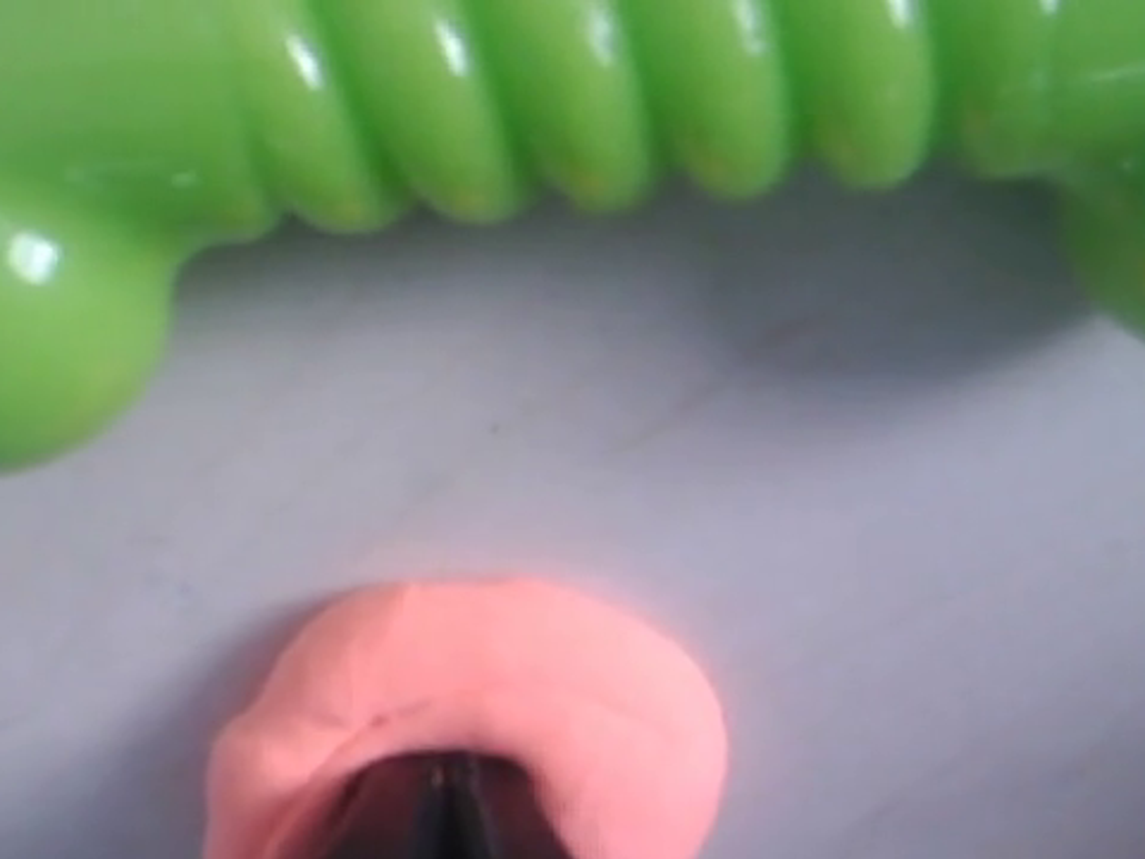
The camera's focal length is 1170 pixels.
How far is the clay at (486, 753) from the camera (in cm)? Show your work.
Physical size ~ 4.7 cm
Opposite edges: (208, 760), (728, 747)
Size in the image = sqrt((728 - 208)**2 + (760 - 747)**2) = 520 px
Distance from the camera = focal length * physical size / size in the image = 1170 * 4.7 / 520 = 10.6 cm
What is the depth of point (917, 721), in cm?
11.1
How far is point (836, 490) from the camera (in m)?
0.101
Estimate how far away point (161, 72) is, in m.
0.063
